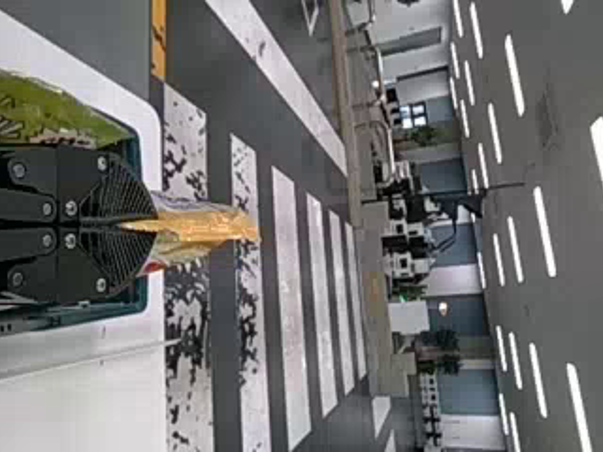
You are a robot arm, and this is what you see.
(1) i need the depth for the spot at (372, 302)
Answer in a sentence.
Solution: The spot at (372, 302) sits about 6.95 meters away.
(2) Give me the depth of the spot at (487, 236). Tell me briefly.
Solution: Looks like 11.52 meters.
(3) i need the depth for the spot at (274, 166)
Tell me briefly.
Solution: 3.48 meters.
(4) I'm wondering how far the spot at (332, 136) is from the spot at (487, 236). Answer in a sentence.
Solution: It comes to 7.40 meters.
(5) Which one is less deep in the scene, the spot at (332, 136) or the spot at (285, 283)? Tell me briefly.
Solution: The spot at (285, 283), by the look of it.
